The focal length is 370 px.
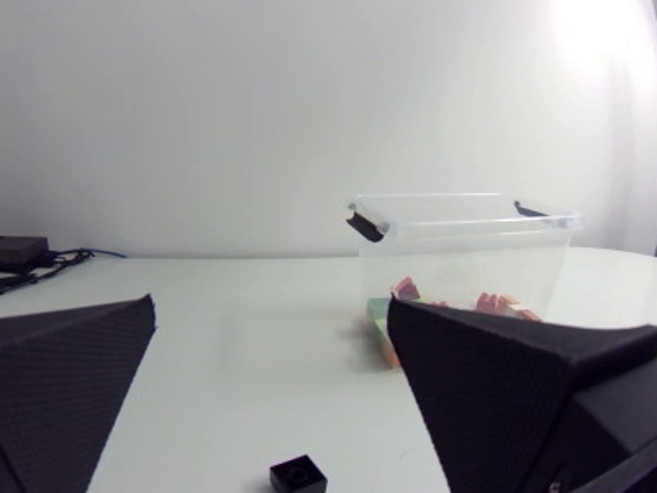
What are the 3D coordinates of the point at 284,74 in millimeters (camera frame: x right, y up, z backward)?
(-84, 356, -707)

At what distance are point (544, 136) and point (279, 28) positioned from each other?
722mm

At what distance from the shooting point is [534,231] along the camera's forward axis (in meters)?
0.37

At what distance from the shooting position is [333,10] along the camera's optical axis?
68.1 cm

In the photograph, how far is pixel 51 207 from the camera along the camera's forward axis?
2.288 ft

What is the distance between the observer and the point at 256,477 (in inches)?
9.94

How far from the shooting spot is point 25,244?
0.60 metres

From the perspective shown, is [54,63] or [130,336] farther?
[54,63]

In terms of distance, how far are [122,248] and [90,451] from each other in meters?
0.81

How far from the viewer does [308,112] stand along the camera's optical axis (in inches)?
29.05

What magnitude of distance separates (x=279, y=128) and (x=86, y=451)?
29.17 inches

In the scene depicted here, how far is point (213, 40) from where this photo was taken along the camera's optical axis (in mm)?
660

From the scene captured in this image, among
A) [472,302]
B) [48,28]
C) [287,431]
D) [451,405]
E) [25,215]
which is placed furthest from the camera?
[25,215]

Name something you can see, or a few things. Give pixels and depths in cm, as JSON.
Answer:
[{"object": "white desk", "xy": [220, 374], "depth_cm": 38.6}, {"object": "small black square plastic brick", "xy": [297, 480], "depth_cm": 23.2}]

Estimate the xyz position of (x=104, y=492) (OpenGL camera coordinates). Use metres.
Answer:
(-0.161, -0.199, -0.202)

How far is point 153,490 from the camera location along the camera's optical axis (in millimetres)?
219

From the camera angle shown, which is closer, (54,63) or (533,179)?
(54,63)

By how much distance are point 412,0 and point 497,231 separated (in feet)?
2.09
